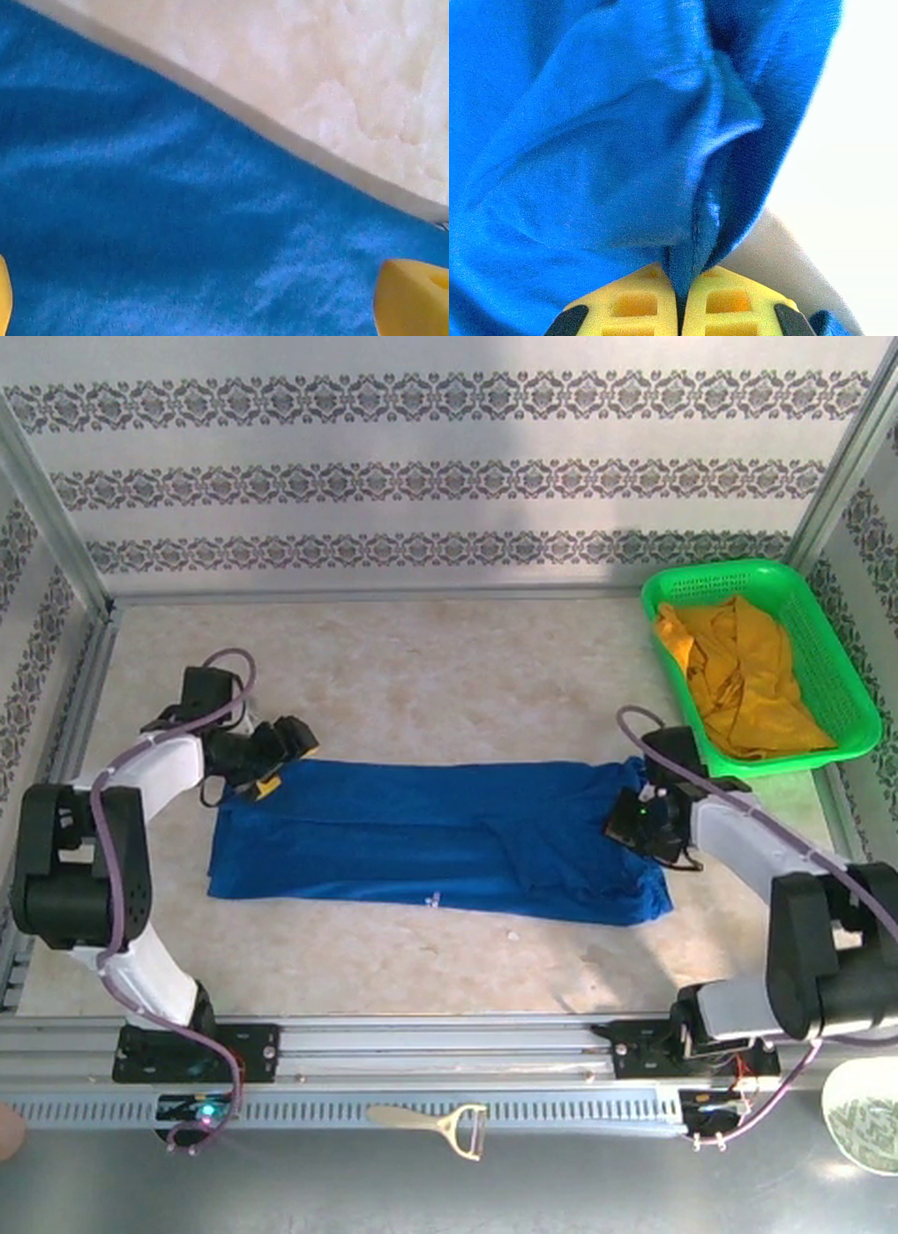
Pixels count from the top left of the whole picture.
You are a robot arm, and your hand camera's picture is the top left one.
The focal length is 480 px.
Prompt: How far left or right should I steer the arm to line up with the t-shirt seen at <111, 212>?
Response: 0.022 m to the left

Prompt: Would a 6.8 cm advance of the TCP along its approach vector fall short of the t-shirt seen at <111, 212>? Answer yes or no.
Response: no

